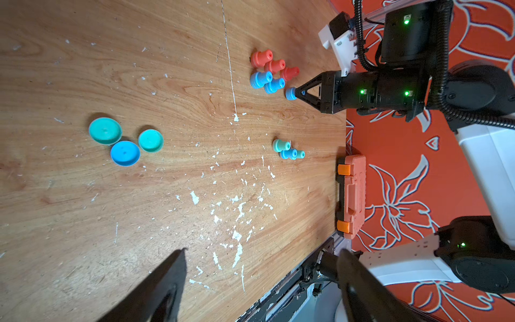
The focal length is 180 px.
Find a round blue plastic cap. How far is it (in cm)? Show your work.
Pixel: (124, 150)
Endpoints: (125, 141), (125, 166)
Span in the image = 166 - 141 = 25 px
Real span: about 2.7 cm
Depth = focal length * real span / span in the image = 180 * 2.7 / 25 = 19.4 cm
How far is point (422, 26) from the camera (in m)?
0.219
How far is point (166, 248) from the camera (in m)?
0.239
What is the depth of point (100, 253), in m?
0.191
